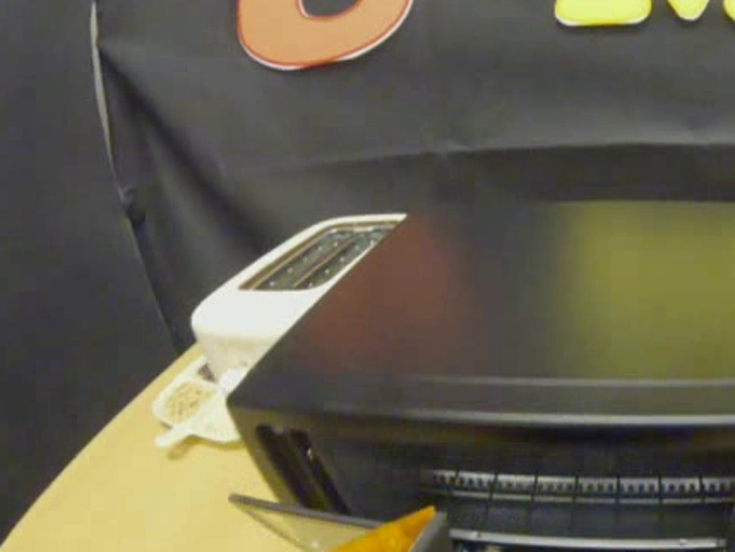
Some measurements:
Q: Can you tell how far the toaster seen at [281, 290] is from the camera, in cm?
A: About 35.5 cm from the camera.
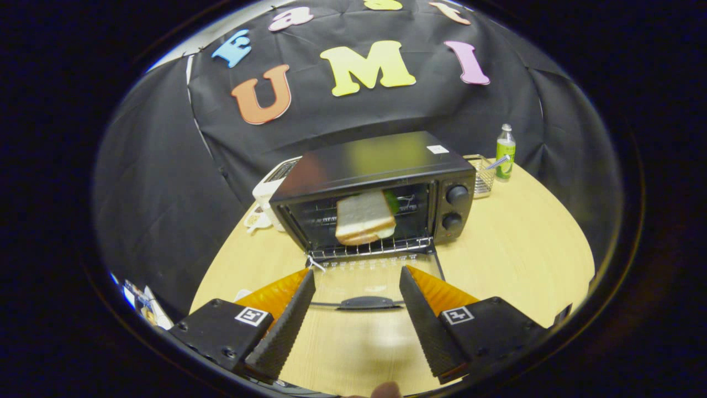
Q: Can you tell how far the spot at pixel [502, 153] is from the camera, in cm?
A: About 34.8 cm from the camera.
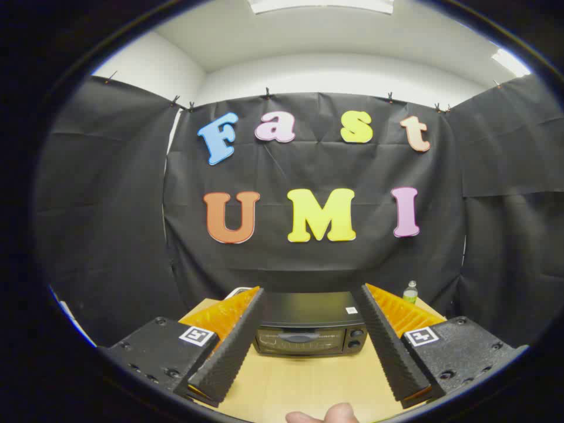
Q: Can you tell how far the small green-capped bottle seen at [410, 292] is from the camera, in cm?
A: About 51.8 cm from the camera.
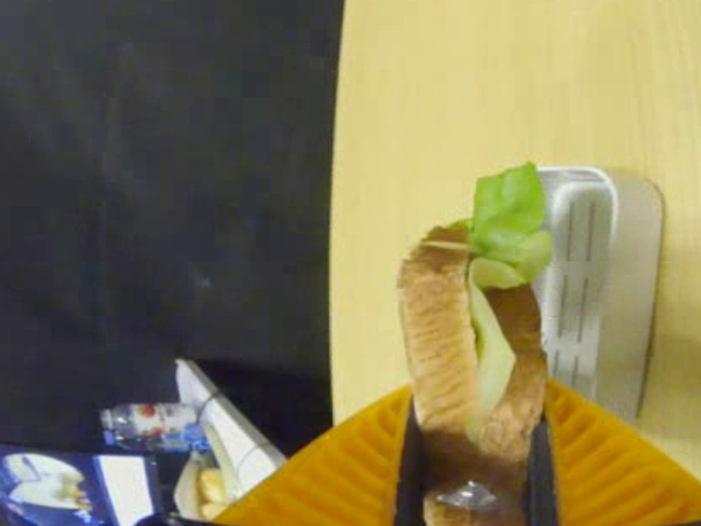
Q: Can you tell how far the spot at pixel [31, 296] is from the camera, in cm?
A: About 96.9 cm from the camera.
